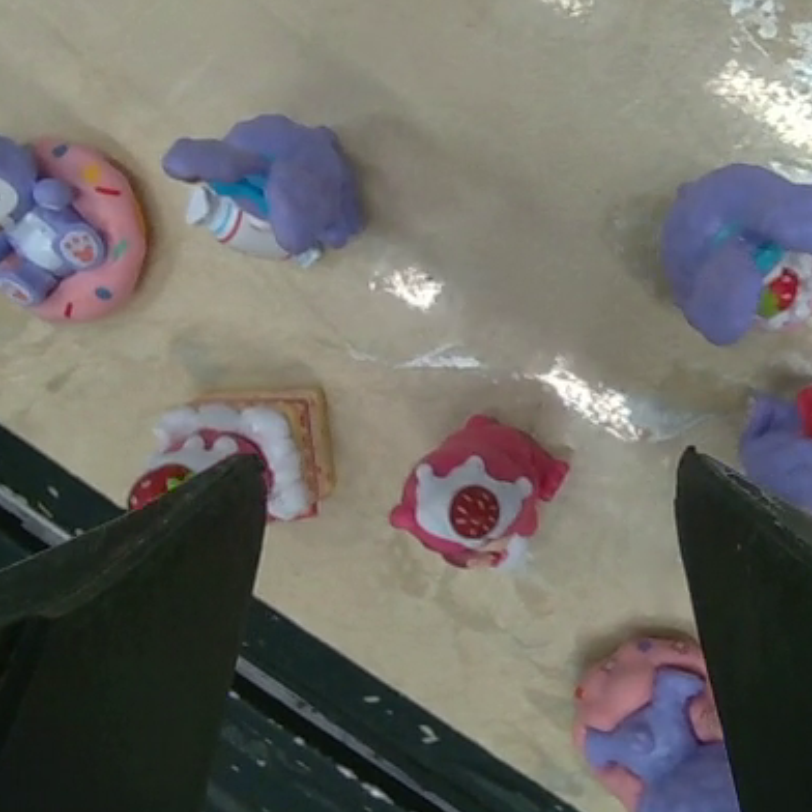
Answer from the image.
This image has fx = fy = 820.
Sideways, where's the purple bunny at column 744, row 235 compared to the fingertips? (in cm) Right 5.9 cm
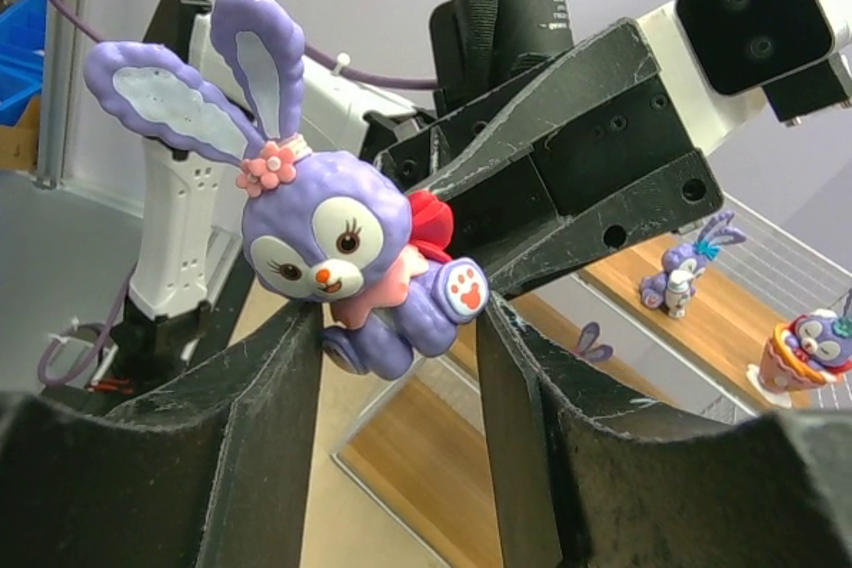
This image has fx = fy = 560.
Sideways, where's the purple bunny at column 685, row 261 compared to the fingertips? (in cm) Right 21.8 cm
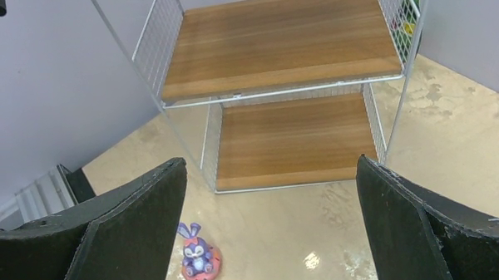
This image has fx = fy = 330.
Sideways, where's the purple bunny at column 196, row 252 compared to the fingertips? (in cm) Left 11.4 cm
